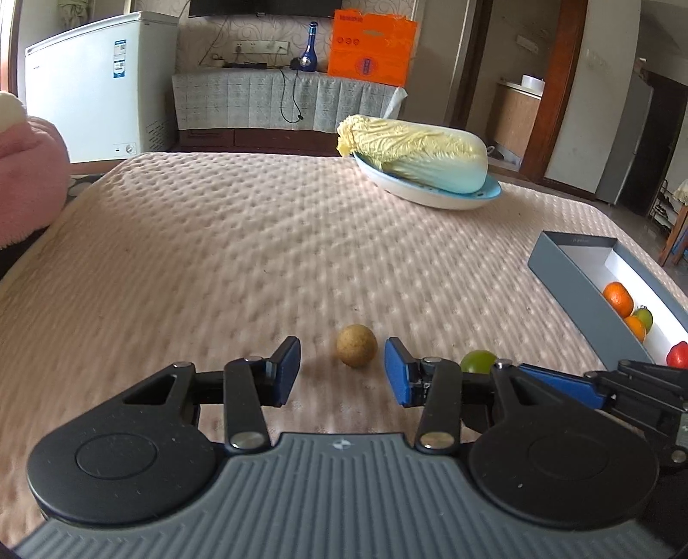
The spot at pixel column 208, row 354 closer than 28 cm to the lens? Answer yes or no.
Answer: Yes
Where in the image do you see a brown fruit, and how far from the camera (in cm)?
Answer: column 357, row 345, 16.9 cm
Does the spot at pixel column 323, row 390 lie farther from the camera than the spot at pixel column 353, row 96? Answer yes or no.
Answer: No
